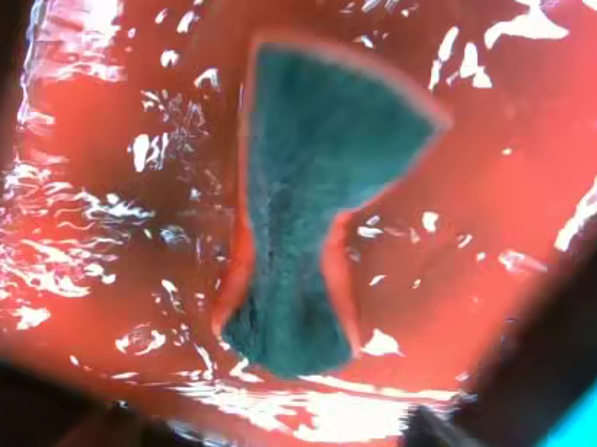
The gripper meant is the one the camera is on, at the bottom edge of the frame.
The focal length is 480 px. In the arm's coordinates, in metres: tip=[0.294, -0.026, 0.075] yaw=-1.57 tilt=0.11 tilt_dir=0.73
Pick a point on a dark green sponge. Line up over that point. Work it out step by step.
Dark green sponge: at (341, 127)
Spot straight below the gripper: (281, 293)
Error right in the picture ≈ 0.016 m
Error up in the picture ≈ 0.052 m
Picture right, in the arm's axes = (cos(yaw), sin(yaw)) = (cos(-1.57), sin(-1.57)) = (0.001, -1.000)
Picture up, in the arm's axes = (-sin(yaw), cos(yaw)) = (1.000, 0.001)
Move = error right × picture right + error up × picture up = 0.016 × (0.001, -1.000) + 0.052 × (1.000, 0.001) = (0.052, -0.016) m
New position = tip + move = (0.294, -0.026) + (0.052, -0.016) = (0.346, -0.042) m
Distance to move = √(0.052² + (-0.016)²) = 0.054 m
Already lined up (within 0.02 m)? 0.054 ≥ 0.02, so no
